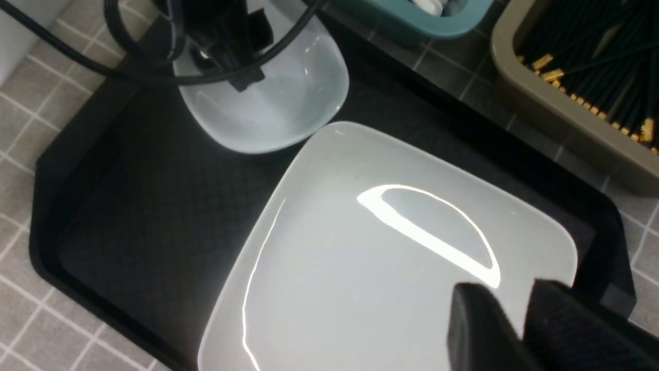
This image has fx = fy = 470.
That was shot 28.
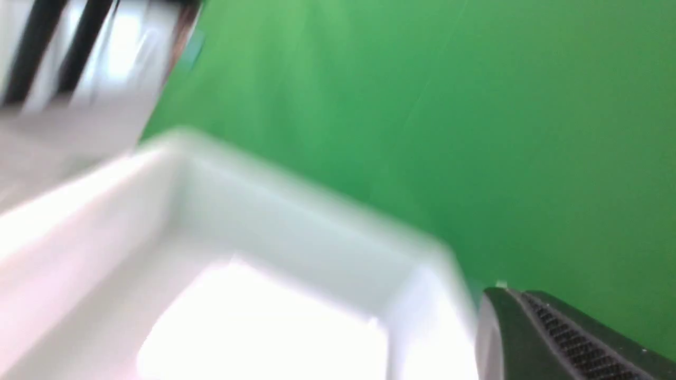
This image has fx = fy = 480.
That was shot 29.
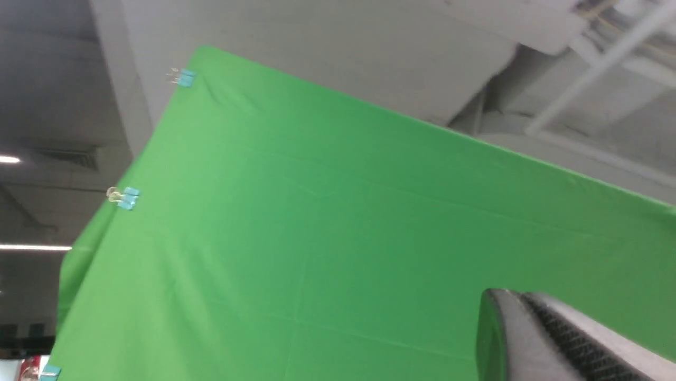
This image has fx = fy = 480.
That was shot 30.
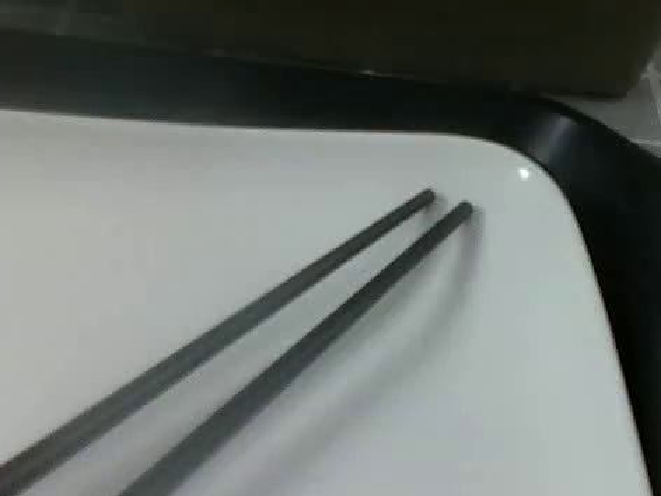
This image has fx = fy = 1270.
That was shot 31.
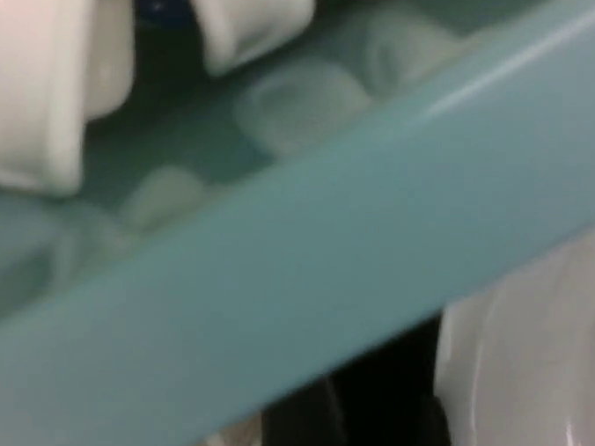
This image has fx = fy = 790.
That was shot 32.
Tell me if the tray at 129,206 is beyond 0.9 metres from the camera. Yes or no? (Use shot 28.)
no
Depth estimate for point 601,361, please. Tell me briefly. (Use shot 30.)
Point 601,361 has a depth from the camera of 0.083 metres.
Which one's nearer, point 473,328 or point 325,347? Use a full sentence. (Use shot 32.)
In the comparison between point 473,328 and point 325,347, the closer to the camera is point 325,347.
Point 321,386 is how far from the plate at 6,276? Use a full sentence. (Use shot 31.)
A string stretched from the plate at 6,276 to point 321,386 would measure 0.080 metres.
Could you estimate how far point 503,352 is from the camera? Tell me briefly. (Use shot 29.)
The camera is separated from point 503,352 by 0.086 metres.
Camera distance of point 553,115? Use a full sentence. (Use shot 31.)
The distance from the camera to point 553,115 comes out to 0.365 metres.
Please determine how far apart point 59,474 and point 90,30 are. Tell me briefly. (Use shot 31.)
The estimated distance from point 90,30 to point 59,474 is 0.178 metres.
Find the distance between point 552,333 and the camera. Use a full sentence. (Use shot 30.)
Relative to the camera, point 552,333 sits at a depth of 0.093 metres.
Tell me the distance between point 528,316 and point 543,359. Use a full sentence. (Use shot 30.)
Measured in 3D, the distance from point 528,316 to point 543,359 is 0.014 metres.
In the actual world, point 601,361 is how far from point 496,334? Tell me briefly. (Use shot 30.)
The Euclidean distance from point 601,361 to point 496,334 measures 0.018 metres.
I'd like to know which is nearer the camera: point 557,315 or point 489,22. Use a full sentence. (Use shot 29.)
Checking point 557,315 against point 489,22, the one with less depth is point 557,315.
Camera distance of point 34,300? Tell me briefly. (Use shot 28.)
The range from the camera to point 34,300 is 0.358 metres.
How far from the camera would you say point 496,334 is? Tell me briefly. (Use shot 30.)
The distance from the camera to point 496,334 is 0.094 metres.
